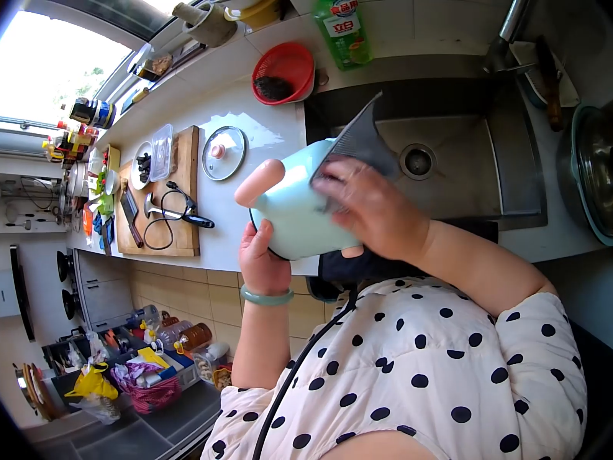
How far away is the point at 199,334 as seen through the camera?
1565mm

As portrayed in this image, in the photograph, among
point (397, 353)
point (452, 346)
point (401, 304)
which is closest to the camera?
point (452, 346)

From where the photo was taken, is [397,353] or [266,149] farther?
[266,149]

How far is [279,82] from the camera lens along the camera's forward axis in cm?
48.5

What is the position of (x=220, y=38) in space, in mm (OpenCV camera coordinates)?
(-221, -474, 413)

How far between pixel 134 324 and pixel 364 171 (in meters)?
2.570

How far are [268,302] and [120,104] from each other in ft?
3.314

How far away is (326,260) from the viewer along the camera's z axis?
49.9 centimetres

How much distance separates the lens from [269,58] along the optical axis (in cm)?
49.0

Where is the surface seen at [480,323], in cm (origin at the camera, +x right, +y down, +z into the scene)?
(19.3, 10.8, 19.5)

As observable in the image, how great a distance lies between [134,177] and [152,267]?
152.0cm

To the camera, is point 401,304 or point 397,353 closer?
point 397,353

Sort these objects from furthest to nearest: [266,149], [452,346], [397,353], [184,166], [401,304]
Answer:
[184,166], [266,149], [401,304], [397,353], [452,346]

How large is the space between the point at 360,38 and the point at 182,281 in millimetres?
2042

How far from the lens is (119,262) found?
1.993 meters

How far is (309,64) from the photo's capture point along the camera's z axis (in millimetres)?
433

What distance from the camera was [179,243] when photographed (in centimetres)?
63.9

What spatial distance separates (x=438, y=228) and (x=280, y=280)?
0.216 m

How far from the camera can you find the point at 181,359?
1.501m

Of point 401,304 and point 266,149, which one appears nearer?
point 401,304

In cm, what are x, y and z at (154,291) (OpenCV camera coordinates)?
(-153.1, 63.1, 196.1)

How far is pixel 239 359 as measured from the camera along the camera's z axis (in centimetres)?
31.2

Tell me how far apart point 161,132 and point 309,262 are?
615 millimetres
